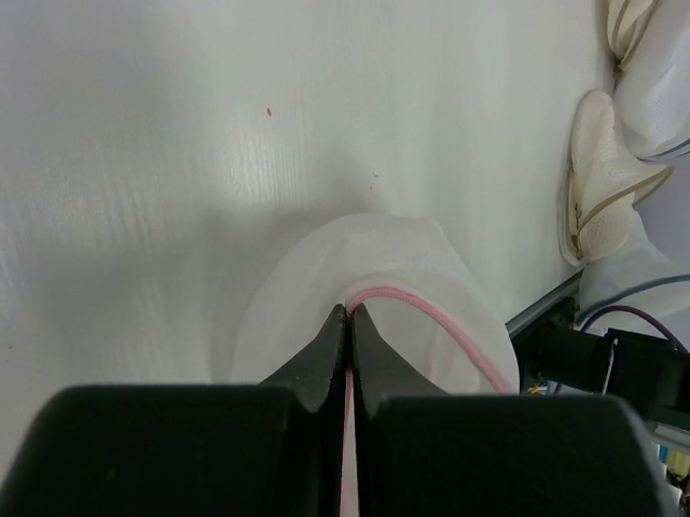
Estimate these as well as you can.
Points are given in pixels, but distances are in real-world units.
The distance from the spot at pixel (x=472, y=260) to the spot at pixel (x=348, y=171) is 16.7 cm.
The distance from the spot at pixel (x=58, y=469) to the spot at pixel (x=104, y=24) is 17.4 cm.
The distance from the spot at pixel (x=327, y=177) to the spot at pixel (x=240, y=341) is 10.1 cm.
As far as I can tell, the spot at pixel (x=327, y=177) is 23.9 cm from the camera.
